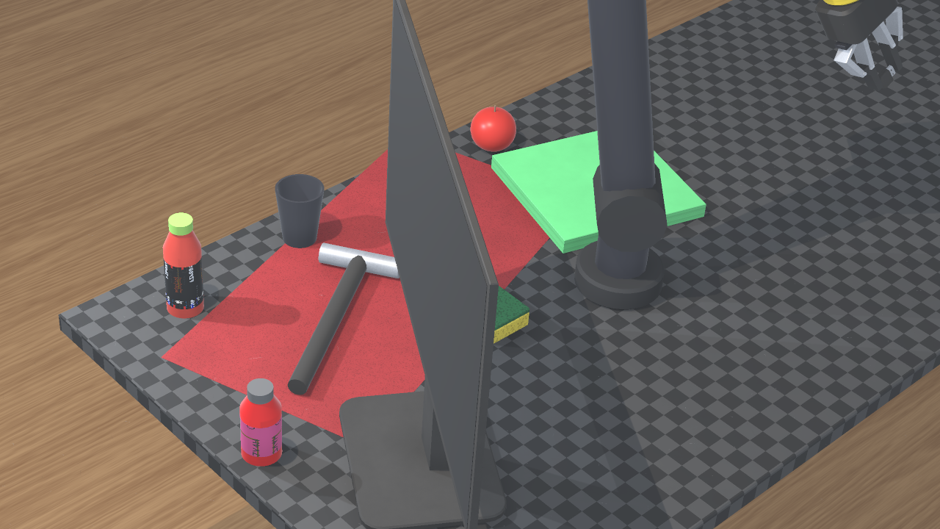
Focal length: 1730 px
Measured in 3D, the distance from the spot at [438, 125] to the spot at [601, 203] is 0.52 metres.
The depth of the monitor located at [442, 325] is 1.79 metres.
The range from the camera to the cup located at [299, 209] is 2.30 metres.
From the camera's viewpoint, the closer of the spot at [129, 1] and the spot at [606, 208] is the spot at [606, 208].
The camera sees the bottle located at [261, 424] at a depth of 1.98 metres.
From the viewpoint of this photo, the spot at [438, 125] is 1.73 metres away.
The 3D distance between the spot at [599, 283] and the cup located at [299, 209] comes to 0.41 metres.
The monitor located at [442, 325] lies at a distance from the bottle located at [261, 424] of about 0.30 metres.
